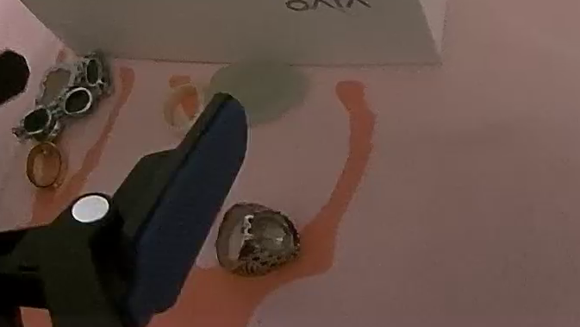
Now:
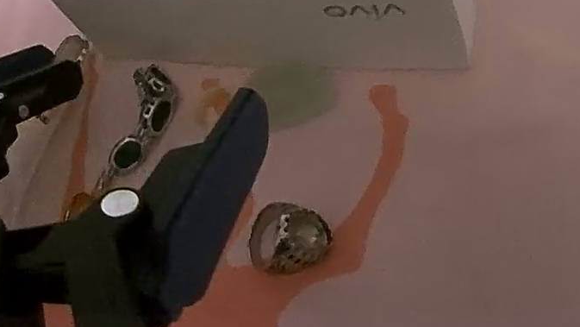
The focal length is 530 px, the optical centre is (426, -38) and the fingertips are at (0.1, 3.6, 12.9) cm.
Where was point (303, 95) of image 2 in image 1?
[269, 92]
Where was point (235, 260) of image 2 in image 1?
[203, 263]
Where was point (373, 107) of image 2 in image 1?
[340, 103]
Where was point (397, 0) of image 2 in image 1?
out of view
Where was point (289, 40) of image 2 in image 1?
[253, 35]
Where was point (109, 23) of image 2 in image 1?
[76, 21]
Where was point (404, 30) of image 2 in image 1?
[368, 23]
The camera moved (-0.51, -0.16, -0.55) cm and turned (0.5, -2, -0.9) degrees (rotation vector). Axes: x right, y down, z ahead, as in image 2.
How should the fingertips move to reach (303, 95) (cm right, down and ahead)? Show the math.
Match in image 1: (269, 92)
Lens distortion: too large to triangulate
Depth by eye ≈ 18.5 cm
Right of the camera ≈ -4.5 cm
Down from the camera ≈ 4.8 cm
From the fingertips = (right, down, depth) - fingertips = (-4.5, 4.8, 18.5) - (0.1, 3.6, 12.9) = (-4.6, 1.2, 5.6) cm
Between the fingers? no
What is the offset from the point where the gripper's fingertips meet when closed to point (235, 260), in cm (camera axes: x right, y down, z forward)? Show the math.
Match in image 1: (203, 263)
Lens distortion: too large to triangulate
Depth by eye ≈ 14.5 cm
Right of the camera ≈ -6.2 cm
Down from the camera ≈ 9.7 cm
From the fingertips = (right, down, depth) - fingertips = (-6.2, 9.7, 14.5) - (0.1, 3.6, 12.9) = (-6.3, 6.1, 1.6) cm
Between the fingers? no
